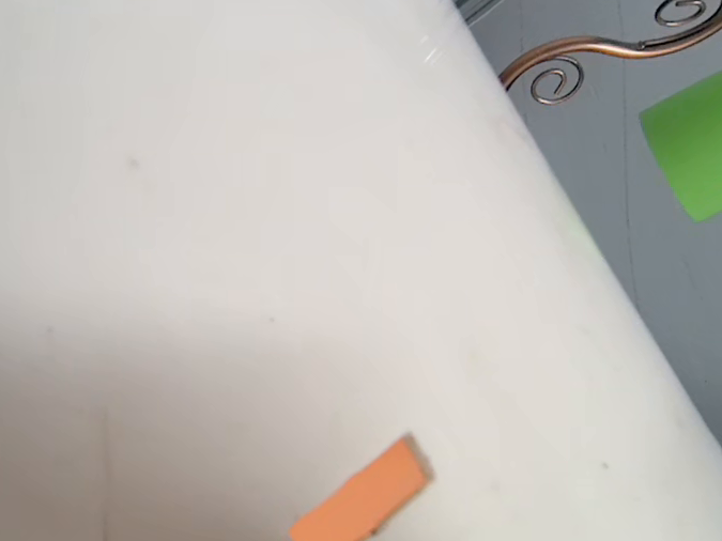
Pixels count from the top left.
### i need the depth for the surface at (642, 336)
16.4 cm

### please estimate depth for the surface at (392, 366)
10.6 cm

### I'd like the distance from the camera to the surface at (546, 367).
13.0 cm

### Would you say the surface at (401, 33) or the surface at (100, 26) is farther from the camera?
The surface at (401, 33)

